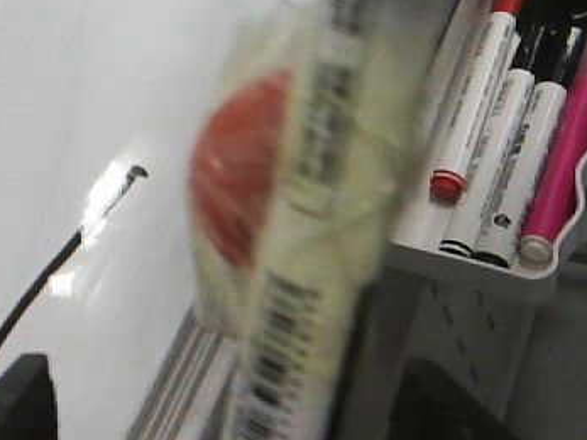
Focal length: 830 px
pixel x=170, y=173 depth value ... 22 cm
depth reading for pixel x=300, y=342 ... 10 cm
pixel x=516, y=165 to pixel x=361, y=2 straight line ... 32 cm
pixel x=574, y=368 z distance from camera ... 102 cm
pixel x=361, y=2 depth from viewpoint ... 9 cm
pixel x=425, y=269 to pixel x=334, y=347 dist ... 29 cm
